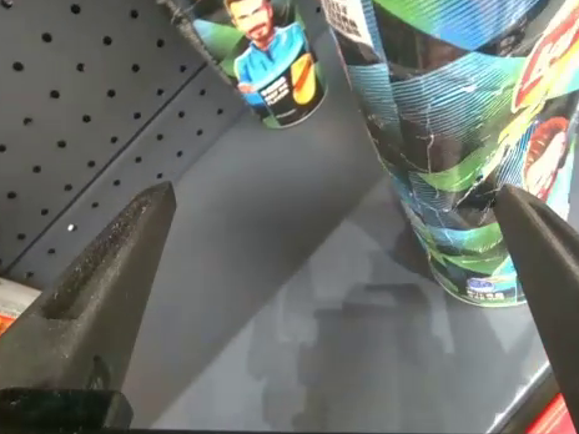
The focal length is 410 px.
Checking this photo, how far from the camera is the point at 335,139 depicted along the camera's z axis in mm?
306

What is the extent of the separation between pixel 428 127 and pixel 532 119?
0.106 feet

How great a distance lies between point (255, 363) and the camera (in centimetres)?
25.2

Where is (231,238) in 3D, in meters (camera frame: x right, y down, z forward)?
(-0.043, 0.016, 0.306)

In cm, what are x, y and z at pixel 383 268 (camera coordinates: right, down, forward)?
(5.7, 3.1, 24.5)

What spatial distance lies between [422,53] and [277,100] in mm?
225

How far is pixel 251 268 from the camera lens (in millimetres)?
286

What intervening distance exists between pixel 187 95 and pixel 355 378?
0.241 m

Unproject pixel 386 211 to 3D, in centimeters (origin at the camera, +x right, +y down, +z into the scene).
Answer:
(6.2, -0.4, 26.2)

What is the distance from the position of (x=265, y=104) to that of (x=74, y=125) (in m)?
0.135

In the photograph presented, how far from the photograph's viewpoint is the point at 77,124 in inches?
11.42

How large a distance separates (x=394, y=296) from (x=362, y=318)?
2.3 centimetres

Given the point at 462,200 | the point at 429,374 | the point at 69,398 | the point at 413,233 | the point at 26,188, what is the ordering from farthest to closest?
1. the point at 26,188
2. the point at 413,233
3. the point at 429,374
4. the point at 462,200
5. the point at 69,398

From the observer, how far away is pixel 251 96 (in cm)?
30.3

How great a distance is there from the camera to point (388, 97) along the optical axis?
105mm

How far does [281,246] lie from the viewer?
284 millimetres

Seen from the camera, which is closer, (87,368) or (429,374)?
(87,368)

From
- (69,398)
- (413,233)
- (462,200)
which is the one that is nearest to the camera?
(69,398)

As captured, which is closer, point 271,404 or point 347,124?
point 271,404

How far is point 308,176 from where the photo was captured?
0.301 metres

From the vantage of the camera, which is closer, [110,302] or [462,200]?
[110,302]

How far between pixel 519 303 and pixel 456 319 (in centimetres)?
3.2

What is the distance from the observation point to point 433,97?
9.8cm
